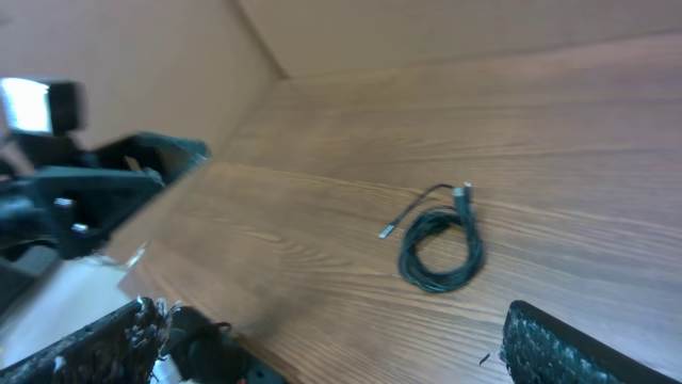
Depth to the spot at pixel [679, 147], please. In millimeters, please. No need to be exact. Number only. 449
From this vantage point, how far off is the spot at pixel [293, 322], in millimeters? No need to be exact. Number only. 571
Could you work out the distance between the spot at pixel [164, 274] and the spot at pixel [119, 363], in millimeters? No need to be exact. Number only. 863
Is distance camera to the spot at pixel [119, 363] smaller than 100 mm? Yes
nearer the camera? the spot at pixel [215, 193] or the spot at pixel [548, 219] spot at pixel [548, 219]
